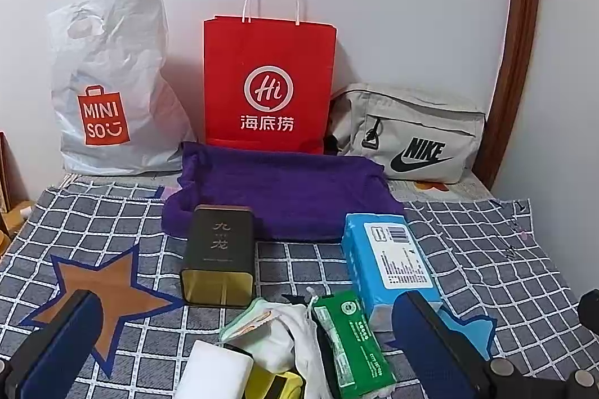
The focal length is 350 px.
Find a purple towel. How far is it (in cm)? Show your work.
Location: (299, 196)
Opposite edges: (181, 189), (402, 208)
Apparent size = √((402 − 181)² + (208 − 189)²) = 222 px
Real size ≈ 34.7 cm
Depth = focal length × real size ÷ apparent size = 350 × 34.7 ÷ 222 = 54.7 cm
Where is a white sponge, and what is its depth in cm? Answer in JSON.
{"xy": [214, 379], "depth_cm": 25.2}
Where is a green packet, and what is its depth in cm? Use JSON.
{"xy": [361, 368], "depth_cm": 28.8}
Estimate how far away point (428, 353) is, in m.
0.080
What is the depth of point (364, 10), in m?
0.616
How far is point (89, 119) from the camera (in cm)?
52.6
